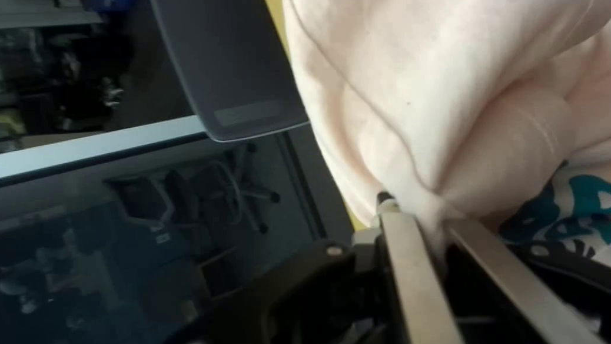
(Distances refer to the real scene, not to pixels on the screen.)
What is the direct line distance between the spot at pixel (291, 338) and the spot at pixel (515, 262)? 0.06 m
Determine the distance from the spot at pixel (411, 311) to the spot at pixel (397, 201). 0.06 m
Find the distance between the spot at pixel (397, 201) and the camera. 0.15 m
Length of the straight line joining the spot at pixel (517, 329) and the spot at pixel (505, 131)? 0.07 m
So how far away from us is the spot at pixel (515, 262) in this picture? 0.11 m
Quick one: the spot at pixel (517, 329) nearer the lens than the spot at pixel (517, 148)? (yes/no) yes
Does the spot at pixel (505, 131) lie farther from the camera than the spot at pixel (411, 311)? (yes/no) yes
Can you tell how far the spot at pixel (291, 338) is from the camera? 0.10 m
